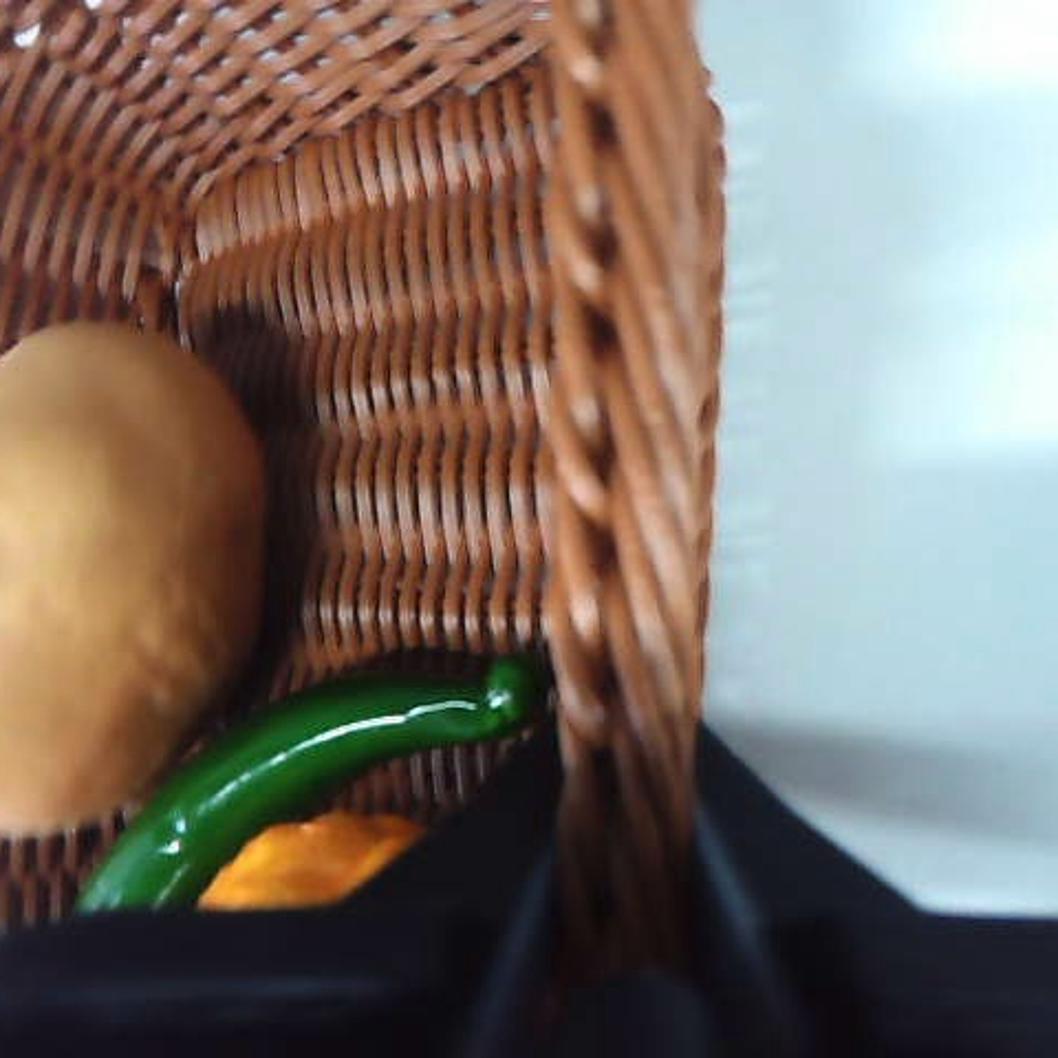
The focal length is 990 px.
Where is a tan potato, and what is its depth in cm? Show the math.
Pixel: (65, 576)
Edge pixels: (83, 322), (83, 825)
Size in the image = 825 - 322 = 503 px
Physical size: about 8.8 cm
Depth = focal length * physical size / size in the image = 990 * 8.8 / 503 = 17.3 cm
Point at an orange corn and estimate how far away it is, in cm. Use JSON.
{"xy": [305, 862], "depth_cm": 15.2}
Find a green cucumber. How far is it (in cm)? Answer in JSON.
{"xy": [296, 759], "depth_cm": 16.2}
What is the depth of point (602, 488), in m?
0.099
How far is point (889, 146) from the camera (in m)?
0.173
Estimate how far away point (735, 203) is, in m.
0.185
